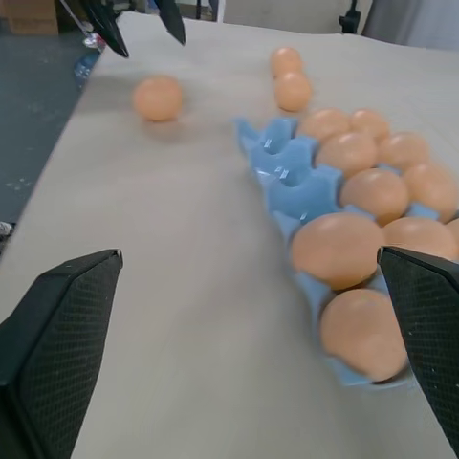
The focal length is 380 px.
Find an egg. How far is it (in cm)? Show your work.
Location: (359, 325)
Endpoints: (348, 291), (372, 379)
Size in pixels = sqrt((372 - 348)^2 + (379 - 291)^2) = 91 px
True size: about 4.1 cm
Depth = focal length * true size / size in pixels = 380 * 4.1 / 91 = 17.1 cm
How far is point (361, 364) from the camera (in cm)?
16.8
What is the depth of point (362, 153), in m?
0.275
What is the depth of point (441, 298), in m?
0.075
